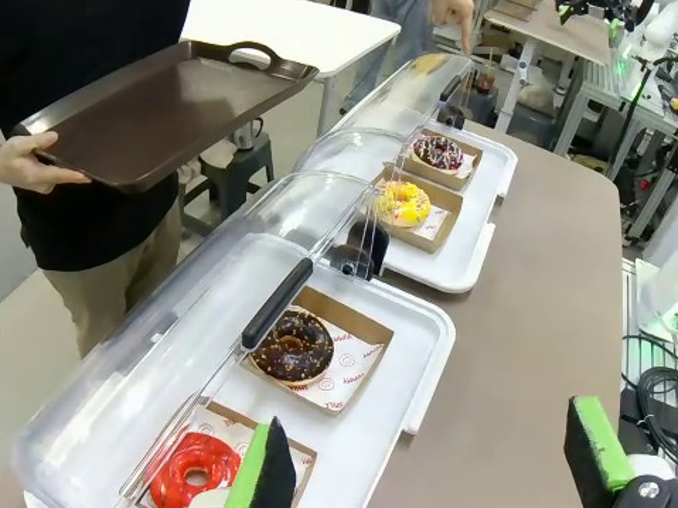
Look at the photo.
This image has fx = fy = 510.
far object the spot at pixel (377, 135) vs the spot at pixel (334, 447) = the spot at pixel (377, 135)
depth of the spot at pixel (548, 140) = 266.0 cm
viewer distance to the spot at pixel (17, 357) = 141.2 cm
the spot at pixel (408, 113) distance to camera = 63.9 cm
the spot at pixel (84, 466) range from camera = 42.4 cm
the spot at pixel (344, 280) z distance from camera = 64.2 cm
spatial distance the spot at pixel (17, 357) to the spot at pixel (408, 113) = 146.0 cm
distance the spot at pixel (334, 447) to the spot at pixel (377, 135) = 35.5 cm
